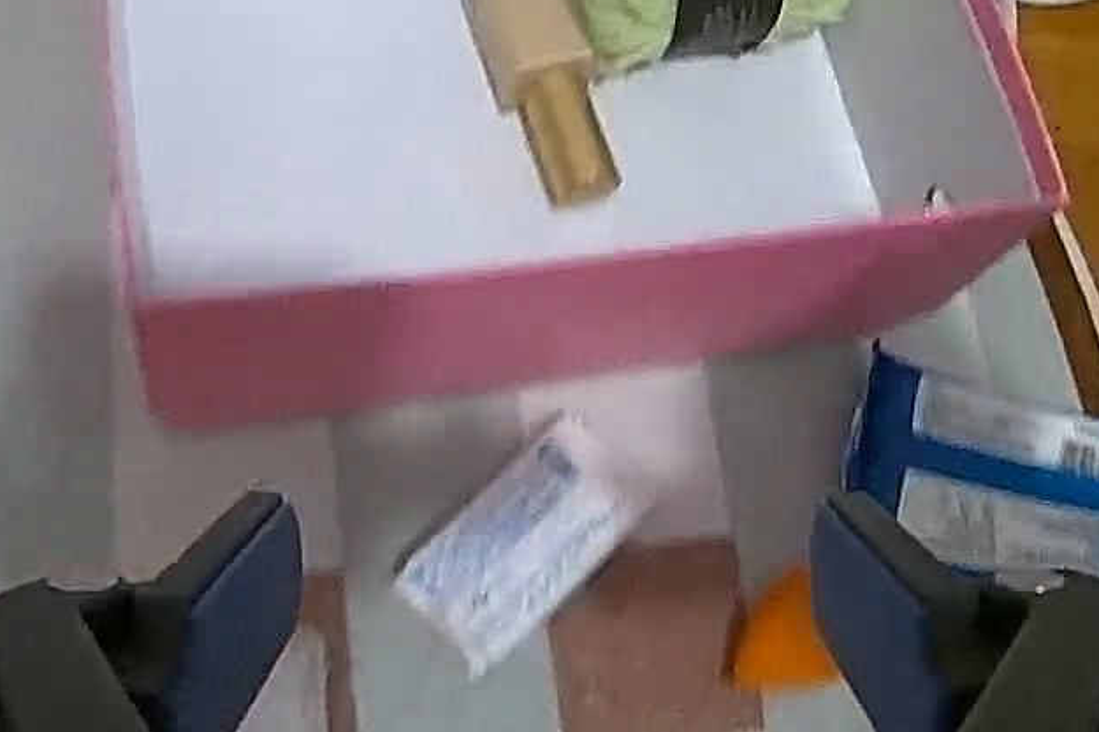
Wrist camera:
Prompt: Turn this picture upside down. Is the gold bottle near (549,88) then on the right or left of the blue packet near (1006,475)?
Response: Right.

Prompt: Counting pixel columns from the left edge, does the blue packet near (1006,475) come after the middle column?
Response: Yes.

